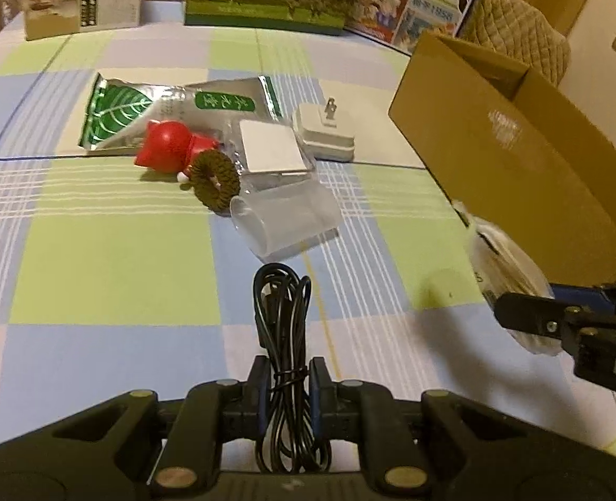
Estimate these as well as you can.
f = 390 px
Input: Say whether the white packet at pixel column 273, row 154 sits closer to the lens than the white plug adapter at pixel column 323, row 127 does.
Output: yes
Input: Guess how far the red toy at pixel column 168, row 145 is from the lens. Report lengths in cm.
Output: About 29.6 cm from the camera.
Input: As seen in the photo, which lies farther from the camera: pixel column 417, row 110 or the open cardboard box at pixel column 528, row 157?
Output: My answer is pixel column 417, row 110.
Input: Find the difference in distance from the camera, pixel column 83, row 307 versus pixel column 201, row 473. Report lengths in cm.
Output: 16.7 cm behind.
